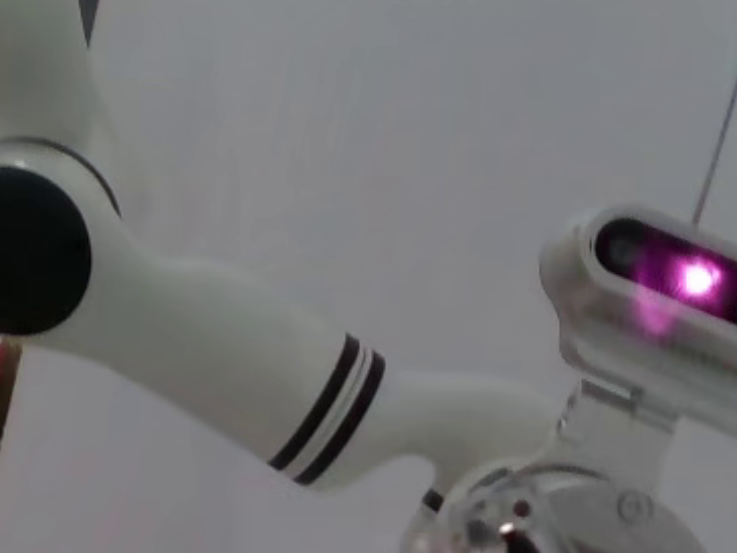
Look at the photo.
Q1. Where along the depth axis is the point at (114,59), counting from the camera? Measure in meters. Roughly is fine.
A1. Roughly 0.77 m.

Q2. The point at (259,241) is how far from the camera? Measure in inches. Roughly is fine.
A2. Roughly 30 in from the viewpoint.

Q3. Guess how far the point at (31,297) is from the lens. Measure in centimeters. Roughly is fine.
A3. Roughly 39 cm from the viewpoint.

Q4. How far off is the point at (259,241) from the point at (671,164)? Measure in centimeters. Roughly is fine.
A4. I get 25 cm.

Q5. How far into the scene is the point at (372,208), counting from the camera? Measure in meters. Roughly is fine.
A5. Close to 0.76 m.

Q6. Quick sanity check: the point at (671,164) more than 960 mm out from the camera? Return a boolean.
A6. False

